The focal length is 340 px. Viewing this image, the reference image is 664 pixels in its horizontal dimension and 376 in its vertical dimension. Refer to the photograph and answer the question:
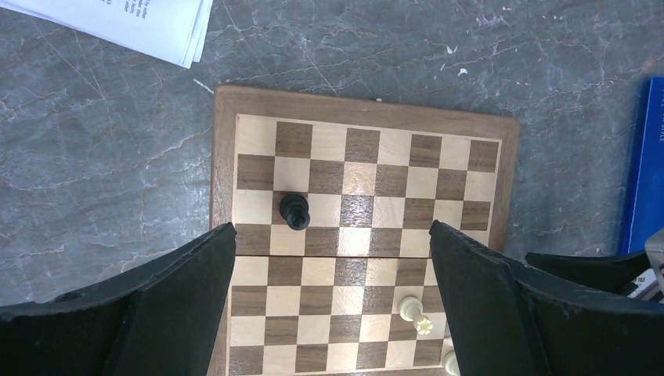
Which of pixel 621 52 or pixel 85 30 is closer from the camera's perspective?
pixel 85 30

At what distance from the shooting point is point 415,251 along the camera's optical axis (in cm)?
33.1

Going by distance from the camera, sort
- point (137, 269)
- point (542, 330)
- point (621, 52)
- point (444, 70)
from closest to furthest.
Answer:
point (542, 330) < point (137, 269) < point (444, 70) < point (621, 52)

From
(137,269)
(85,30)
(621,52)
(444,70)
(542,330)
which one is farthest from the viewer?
(621,52)

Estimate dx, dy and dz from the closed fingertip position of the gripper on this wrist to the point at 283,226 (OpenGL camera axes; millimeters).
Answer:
(-46, -15, -152)

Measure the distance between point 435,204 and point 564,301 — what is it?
0.870ft

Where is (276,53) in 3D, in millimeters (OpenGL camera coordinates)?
(-55, 122, -303)

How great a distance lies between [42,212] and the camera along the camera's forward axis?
285 millimetres

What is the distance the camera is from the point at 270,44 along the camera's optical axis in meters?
0.30

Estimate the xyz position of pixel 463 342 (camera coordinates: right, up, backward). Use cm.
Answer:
(4.2, -5.2, -11.3)

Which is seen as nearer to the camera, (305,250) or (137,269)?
(137,269)

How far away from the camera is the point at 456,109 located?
0.34 m

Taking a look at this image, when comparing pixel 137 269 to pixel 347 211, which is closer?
pixel 137 269

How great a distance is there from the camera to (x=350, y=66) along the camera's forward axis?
1.043 feet

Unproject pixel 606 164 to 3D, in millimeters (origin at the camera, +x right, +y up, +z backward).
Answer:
(313, 30, -391)

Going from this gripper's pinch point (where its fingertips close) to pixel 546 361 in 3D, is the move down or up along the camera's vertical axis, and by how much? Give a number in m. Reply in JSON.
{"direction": "down", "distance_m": 0.017}

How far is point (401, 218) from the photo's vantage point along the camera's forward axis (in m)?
0.32

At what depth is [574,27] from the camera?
357mm

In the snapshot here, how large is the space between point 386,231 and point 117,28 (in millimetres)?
287

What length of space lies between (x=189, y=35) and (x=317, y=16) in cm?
11.3

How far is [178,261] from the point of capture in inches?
3.89

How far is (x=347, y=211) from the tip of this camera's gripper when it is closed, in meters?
0.16

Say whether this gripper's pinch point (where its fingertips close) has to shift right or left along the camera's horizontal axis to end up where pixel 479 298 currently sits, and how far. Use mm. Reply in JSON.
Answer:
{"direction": "right", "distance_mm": 44}

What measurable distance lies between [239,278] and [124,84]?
19.2 cm

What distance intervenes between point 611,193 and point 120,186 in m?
0.53

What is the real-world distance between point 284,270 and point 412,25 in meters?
0.26

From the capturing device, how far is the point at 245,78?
302mm
